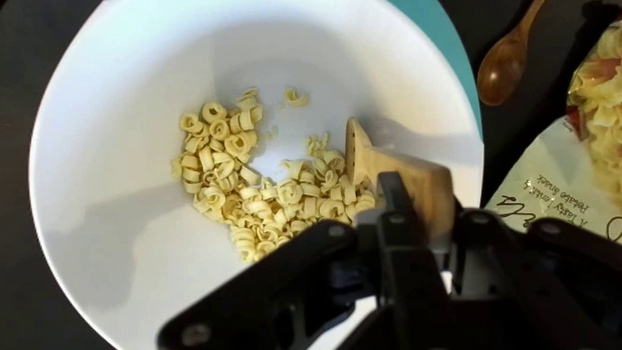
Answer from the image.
### Depth reading at the spot at (x=254, y=145), in centimetres? Number only.
40.5

### Depth reading at the wooden spatula at (x=422, y=180), in centimetres? Number only.
14.2

### Depth reading at the spot at (x=320, y=157), in centimetres? Number only.
41.4

### Depth reading at the spot at (x=532, y=5), in centimetres? Number only.
37.1

### Depth reading at the spot at (x=61, y=282), in centimetres? Number only.
29.2

### Depth reading at the spot at (x=428, y=196), in centimetres? Number only.
14.0

### The spot at (x=464, y=185) — depth, in centimetres? Number only.
27.3

### Tell me how far into the scene the spot at (x=142, y=276) sits, measured from the camera. Use centimetres. Number only.
33.9

